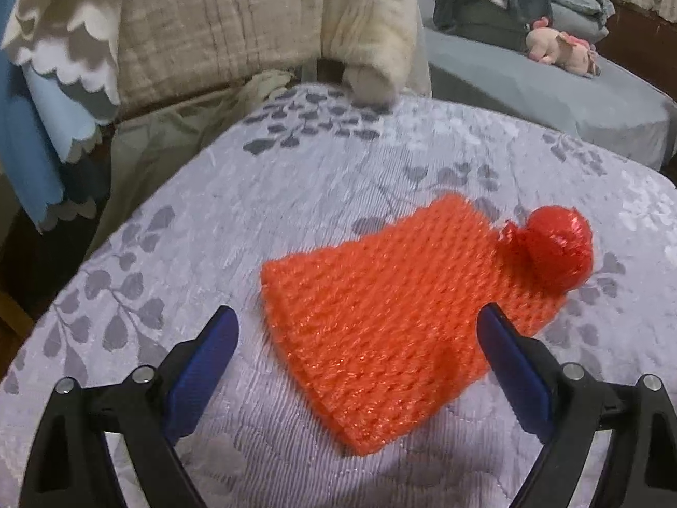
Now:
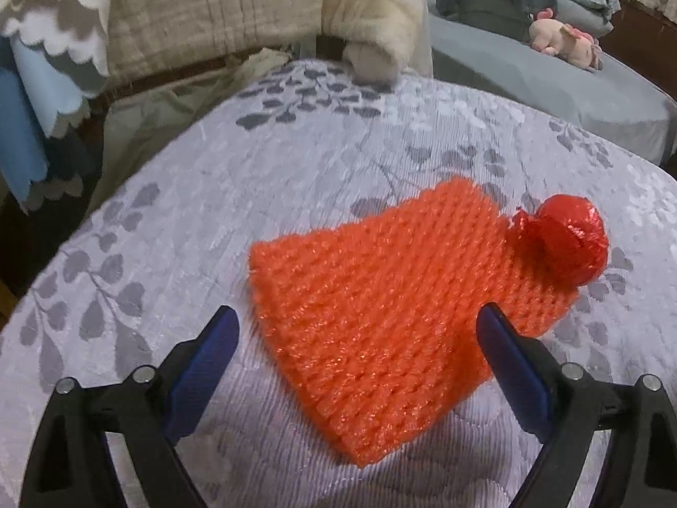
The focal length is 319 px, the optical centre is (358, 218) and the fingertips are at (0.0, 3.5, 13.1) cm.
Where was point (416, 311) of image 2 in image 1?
[411, 317]
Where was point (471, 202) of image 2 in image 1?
[463, 217]
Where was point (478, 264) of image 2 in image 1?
[469, 274]
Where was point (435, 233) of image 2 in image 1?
[429, 247]
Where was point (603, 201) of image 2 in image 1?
[595, 208]
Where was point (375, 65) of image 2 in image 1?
[373, 88]
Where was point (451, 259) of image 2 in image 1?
[443, 270]
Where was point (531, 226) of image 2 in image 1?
[519, 237]
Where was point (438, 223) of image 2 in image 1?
[431, 238]
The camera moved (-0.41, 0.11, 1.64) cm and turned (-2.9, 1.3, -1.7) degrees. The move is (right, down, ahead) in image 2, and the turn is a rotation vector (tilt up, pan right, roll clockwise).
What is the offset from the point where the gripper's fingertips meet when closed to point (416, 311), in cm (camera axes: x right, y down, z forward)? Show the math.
Match in image 1: (411, 317)
Lens distortion: small
Without the rotation = (411, 317) rotated by (2.9, -1.3, 1.7) degrees = (400, 301)
Parallax in x = 400 - 416 = -16 px
Pixels from centre = 400 - 358 = 42 px
Depth = (focal length · move right - pixels from centre · move ahead) / parallax = (319 · (-0.41) - 42 · 1.64) / (-16) = (-130.79 - 68.88) / (-16) = -199.67 / (-16) = 12.5 cm
Right of the camera ≈ 2.4 cm
Down from the camera ≈ 3.8 cm
Offset = (right, down, depth) - fingertips = (2.4, 3.8, 12.5) - (0.0, 3.5, 13.1) = (2.4, 0.3, -0.6) cm
Would the fingertips close on that exact spot? maybe
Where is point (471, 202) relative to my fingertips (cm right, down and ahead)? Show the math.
Match in image 1: (463, 217)
Lens distortion: small
Without the rotation = (463, 217) rotated by (2.9, -1.3, 1.7) degrees = (455, 204)
Parallax in x = 455 - 471 = -16 px
Pixels from centre = 455 - 358 = 97 px
Depth = (focal length · move right - pixels from centre · move ahead) / parallax = (319 · (-0.41) - 97 · 1.64) / (-16) = (-130.79 - 159.08) / (-16) = -289.87 / (-16) = 18.1 cm
Right of the camera ≈ 6.8 cm
Down from the camera ≈ -0.9 cm
Offset = (right, down, depth) - fingertips = (6.8, -0.9, 18.1) - (0.0, 3.5, 13.1) = (6.8, -4.4, 5.0) cm
Would the fingertips close on that exact spot? no
